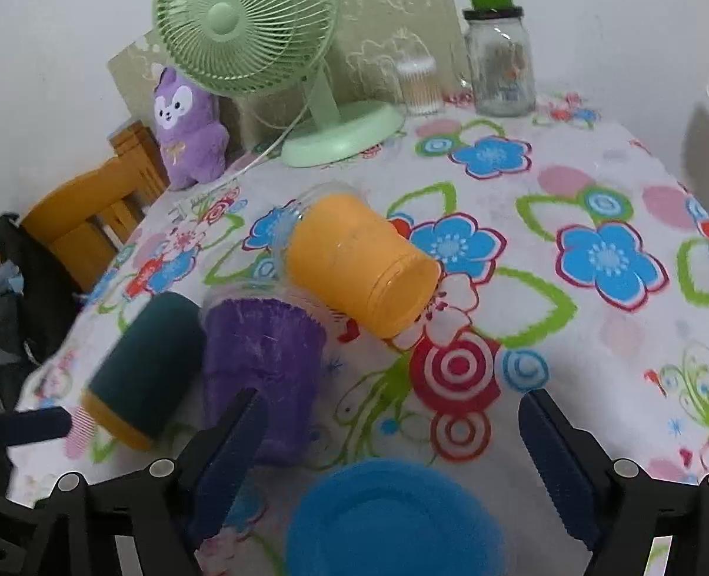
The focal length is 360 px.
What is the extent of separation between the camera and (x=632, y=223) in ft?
0.69

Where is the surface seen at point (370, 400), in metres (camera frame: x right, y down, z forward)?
(0.008, 0.062, 0.191)

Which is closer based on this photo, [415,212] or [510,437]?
[510,437]

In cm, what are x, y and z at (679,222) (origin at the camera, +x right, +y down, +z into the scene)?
(25.1, -5.4, 19.5)

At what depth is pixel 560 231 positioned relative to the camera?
230 mm

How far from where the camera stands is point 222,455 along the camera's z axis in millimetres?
83

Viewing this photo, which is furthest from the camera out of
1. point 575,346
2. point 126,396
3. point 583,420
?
point 126,396

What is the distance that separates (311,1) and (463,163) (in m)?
0.22

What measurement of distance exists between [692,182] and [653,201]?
1.885 feet

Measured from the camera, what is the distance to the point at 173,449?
20.8 cm

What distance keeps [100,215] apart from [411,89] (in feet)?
2.54

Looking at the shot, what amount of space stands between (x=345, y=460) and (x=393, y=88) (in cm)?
52.8

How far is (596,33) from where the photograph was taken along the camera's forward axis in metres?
0.37

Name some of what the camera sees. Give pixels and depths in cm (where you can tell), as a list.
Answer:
- small cotton-swab container (419,85): 42.9 cm
- blue cup (396,547)
- flowered tablecloth (619,341): 15.9 cm
- purple plush toy (187,129): 48.0 cm
- green desk fan (255,29): 27.8 cm

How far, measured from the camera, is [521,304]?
0.657 feet

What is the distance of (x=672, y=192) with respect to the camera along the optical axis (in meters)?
0.22

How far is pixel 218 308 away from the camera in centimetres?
17.4

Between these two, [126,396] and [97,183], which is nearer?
[126,396]
